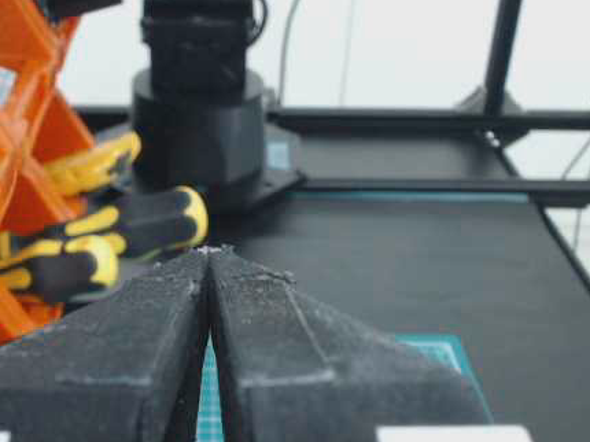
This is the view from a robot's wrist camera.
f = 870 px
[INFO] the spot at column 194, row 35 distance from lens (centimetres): 70
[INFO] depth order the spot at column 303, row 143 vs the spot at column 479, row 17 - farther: spot at column 479, row 17
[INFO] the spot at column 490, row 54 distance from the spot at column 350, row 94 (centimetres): 106
